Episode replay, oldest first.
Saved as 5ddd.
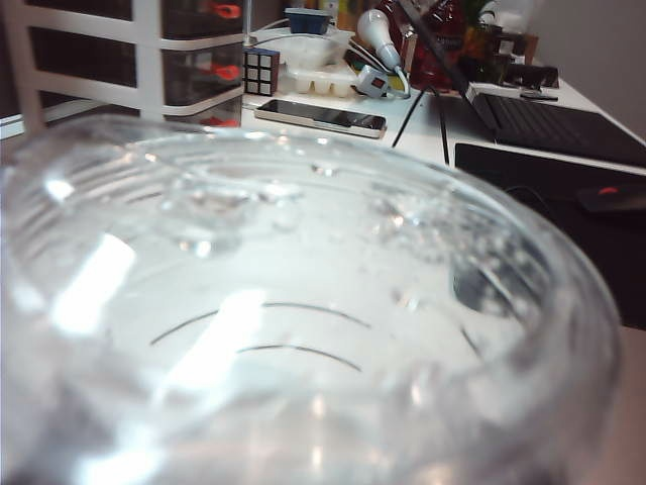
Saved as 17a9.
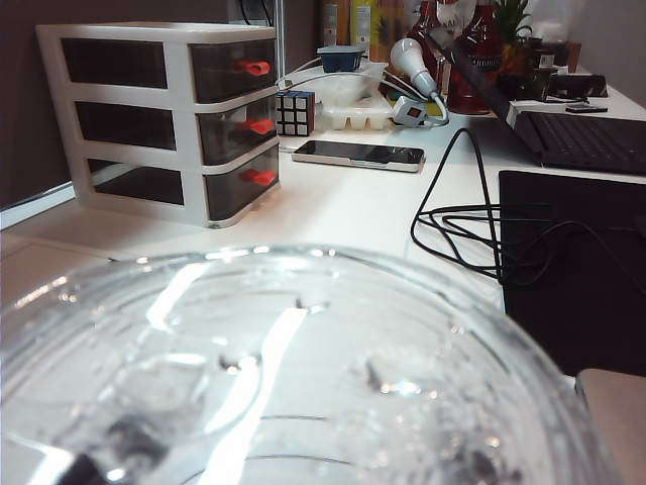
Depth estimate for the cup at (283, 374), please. 24.2 cm
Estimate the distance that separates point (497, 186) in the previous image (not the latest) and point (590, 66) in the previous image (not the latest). 175.0 cm
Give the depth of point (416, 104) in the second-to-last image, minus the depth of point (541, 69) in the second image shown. -20.7 cm
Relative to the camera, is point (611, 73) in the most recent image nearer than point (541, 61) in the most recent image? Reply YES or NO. NO
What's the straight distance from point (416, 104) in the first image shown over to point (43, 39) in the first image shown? 50.6 cm
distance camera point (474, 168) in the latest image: 57.0 cm
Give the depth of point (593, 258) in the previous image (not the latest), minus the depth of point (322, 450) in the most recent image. 13.2 cm
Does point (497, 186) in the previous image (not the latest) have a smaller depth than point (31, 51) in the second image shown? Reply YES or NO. NO
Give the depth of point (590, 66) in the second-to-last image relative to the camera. 182.3 cm
